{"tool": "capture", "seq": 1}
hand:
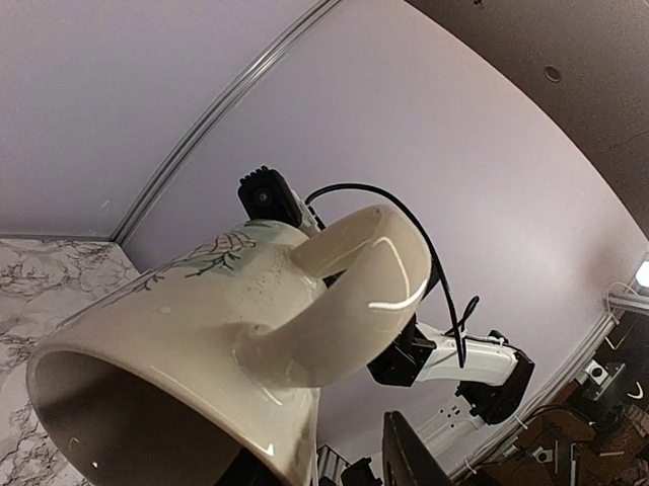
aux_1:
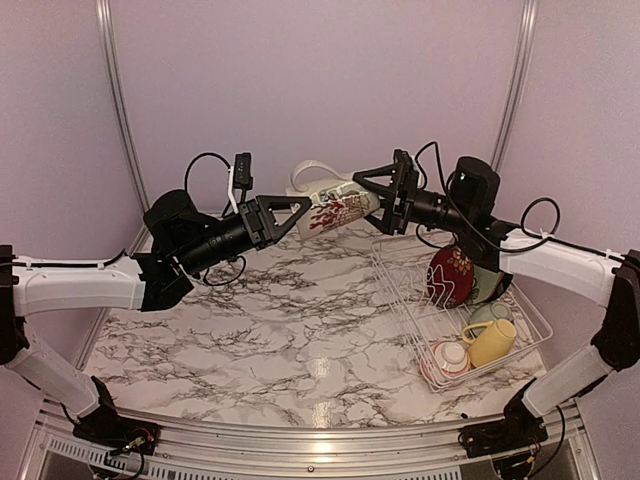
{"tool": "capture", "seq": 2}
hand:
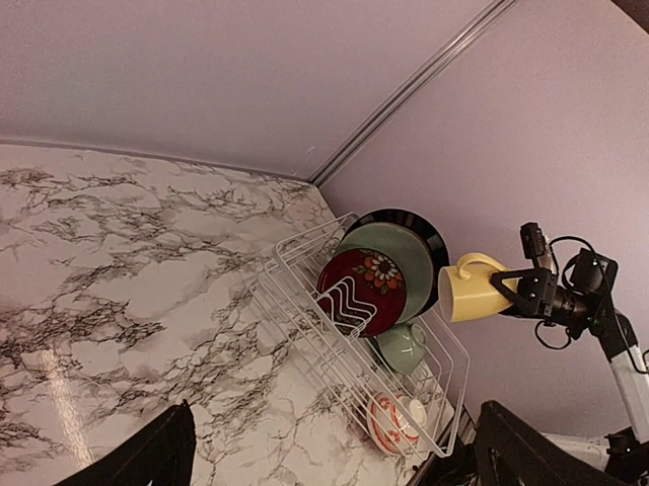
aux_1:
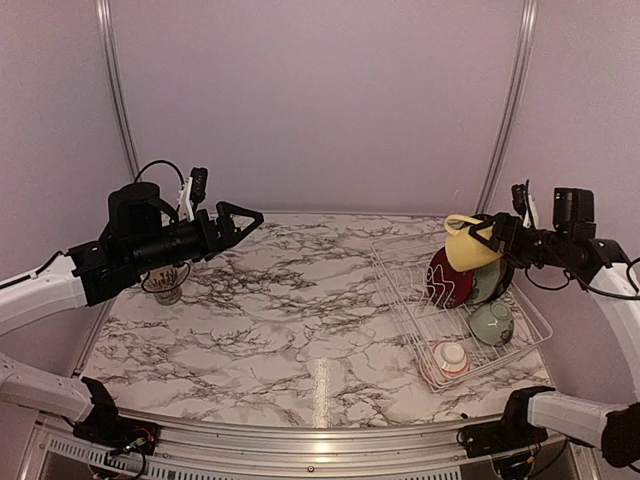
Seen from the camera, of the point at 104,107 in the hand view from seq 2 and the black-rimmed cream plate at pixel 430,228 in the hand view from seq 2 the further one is the black-rimmed cream plate at pixel 430,228 in the hand view from seq 2.
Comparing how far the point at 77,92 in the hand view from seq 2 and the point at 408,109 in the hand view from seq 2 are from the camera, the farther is the point at 408,109 in the hand view from seq 2.
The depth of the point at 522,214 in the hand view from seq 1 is 66.9cm.
